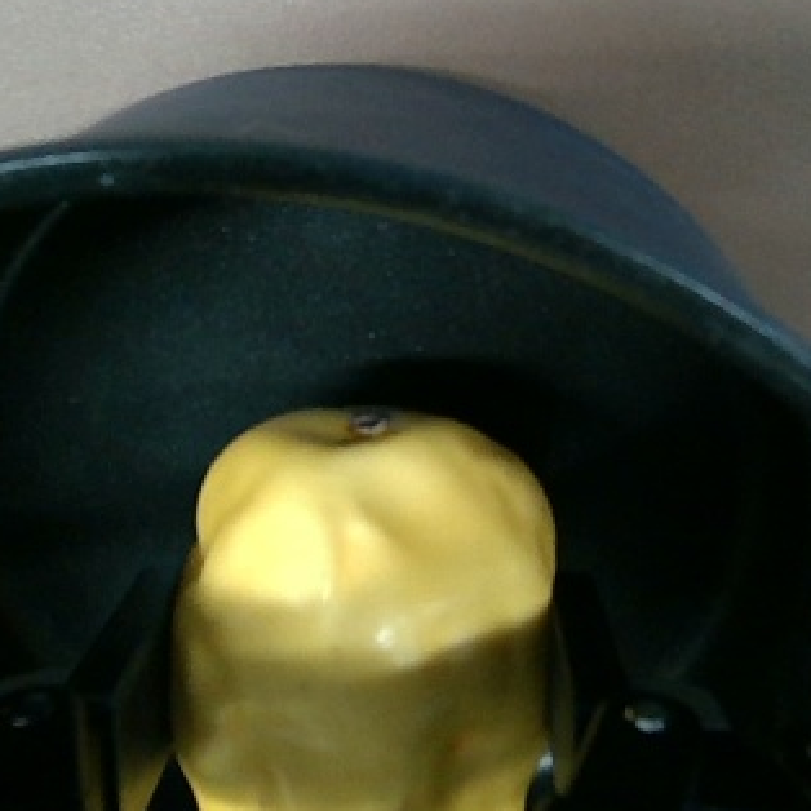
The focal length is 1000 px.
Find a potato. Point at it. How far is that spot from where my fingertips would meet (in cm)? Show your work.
Where the fingertips would meet: at (372, 623), depth ~ 16.4 cm
Potato: at (360, 628), depth ~ 12.9 cm
Forward = object depth - fingertip depth = 12.9 - 16.4 = -3.5 cm
Right of the fingertips ~ 0.1 cm
Down from the fingertips ~ -1.2 cm
Straight-line distance = sqrt(forward**2 + right**2 + down**2) = sqrt((-3.5)**2 + 0.1**2 + (-1.2)**2) = 3.7 cm
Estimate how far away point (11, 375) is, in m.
0.182
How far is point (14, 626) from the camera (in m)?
0.191
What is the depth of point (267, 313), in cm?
17.6
